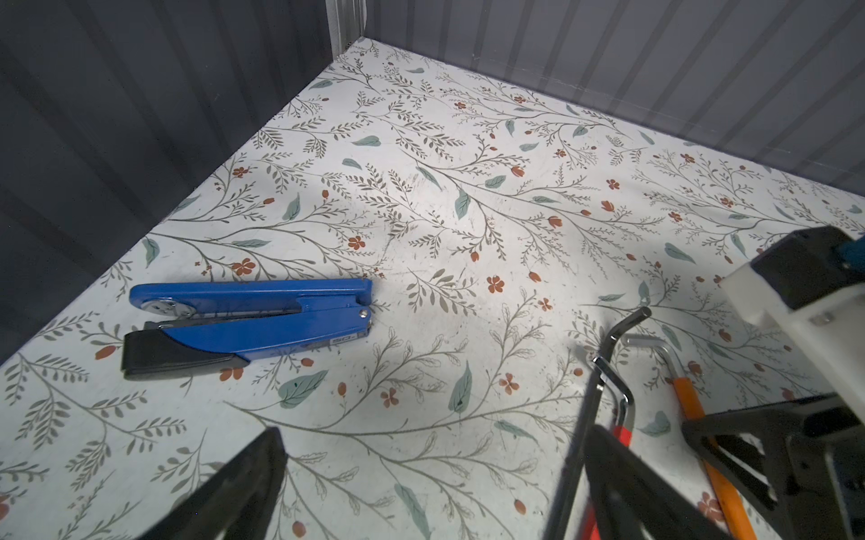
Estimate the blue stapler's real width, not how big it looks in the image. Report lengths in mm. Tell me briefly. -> In reality, the blue stapler is 51 millimeters wide.
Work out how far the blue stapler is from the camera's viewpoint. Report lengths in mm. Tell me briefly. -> The depth of the blue stapler is 196 millimeters.
